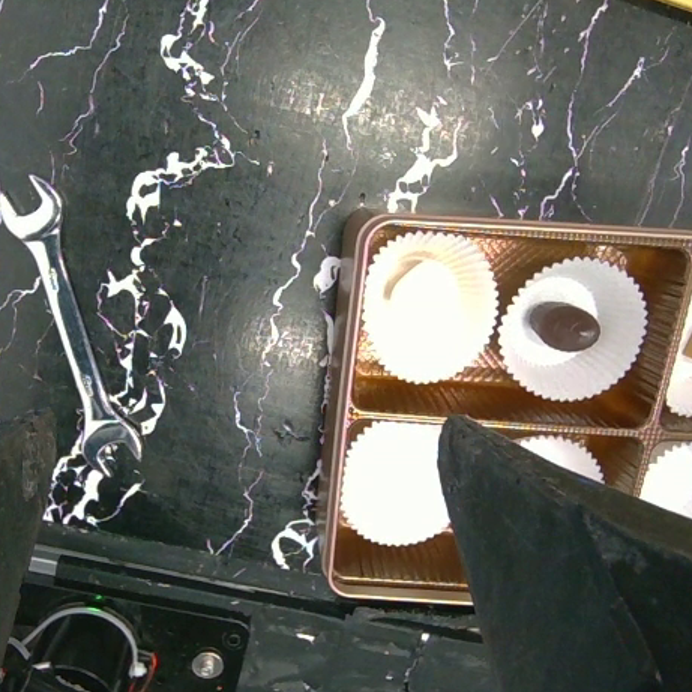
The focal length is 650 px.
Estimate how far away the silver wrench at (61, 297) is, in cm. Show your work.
Actual size ≈ 14.0 cm
Edge pixels: (32, 212), (113, 446)
Apparent size = √((113 − 32)² + (446 − 212)²) = 248 px
Depth = focal length × actual size ÷ apparent size = 650 × 14.0 ÷ 248 = 36.7 cm
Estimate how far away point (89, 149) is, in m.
0.339
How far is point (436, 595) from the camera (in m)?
0.346
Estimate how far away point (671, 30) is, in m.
0.321
